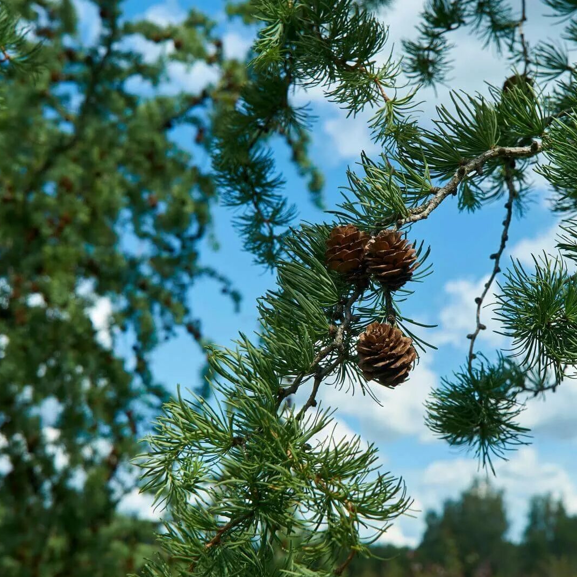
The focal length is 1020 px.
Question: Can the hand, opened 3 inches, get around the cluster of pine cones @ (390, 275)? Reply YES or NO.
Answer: YES

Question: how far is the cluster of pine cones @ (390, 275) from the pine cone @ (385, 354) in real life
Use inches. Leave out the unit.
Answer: 1.5

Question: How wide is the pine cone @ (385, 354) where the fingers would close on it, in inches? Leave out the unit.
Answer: 0.9

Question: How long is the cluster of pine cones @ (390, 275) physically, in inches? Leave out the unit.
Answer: 2.6

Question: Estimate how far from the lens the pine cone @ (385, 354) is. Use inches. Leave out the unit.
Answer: 16.3

